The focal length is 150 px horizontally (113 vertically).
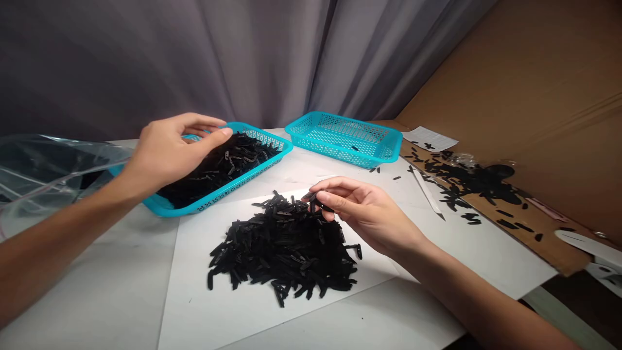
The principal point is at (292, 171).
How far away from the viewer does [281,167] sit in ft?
1.198

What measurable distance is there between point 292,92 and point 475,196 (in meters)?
0.530

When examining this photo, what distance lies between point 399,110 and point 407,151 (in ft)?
0.909

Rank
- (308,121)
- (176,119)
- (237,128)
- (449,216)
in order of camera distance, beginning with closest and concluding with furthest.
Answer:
(176,119) < (449,216) < (237,128) < (308,121)

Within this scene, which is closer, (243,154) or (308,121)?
(243,154)

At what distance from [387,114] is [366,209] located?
0.631 metres

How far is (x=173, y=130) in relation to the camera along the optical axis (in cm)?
15.8

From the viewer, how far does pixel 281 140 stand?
346 mm

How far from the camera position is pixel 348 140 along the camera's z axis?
47.1 centimetres

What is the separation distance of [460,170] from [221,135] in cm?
55.5

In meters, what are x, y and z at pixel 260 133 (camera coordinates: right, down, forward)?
(-0.080, -0.126, 0.378)

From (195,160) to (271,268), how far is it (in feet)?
0.655

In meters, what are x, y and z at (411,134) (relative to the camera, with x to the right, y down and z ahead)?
(0.409, -0.168, 0.520)

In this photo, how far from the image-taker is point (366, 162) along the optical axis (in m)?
0.372

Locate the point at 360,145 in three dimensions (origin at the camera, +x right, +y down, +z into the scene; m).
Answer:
(0.203, -0.106, 0.455)

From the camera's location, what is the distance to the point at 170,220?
0.828 feet

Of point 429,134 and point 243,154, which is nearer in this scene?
point 243,154

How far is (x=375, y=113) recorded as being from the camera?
0.567m

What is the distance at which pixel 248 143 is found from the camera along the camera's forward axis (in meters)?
0.356

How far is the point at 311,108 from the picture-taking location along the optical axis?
1.505 ft

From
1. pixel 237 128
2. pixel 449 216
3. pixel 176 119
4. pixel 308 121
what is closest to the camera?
pixel 176 119

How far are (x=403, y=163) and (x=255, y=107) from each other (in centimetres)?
47.5

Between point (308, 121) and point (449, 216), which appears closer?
point (449, 216)
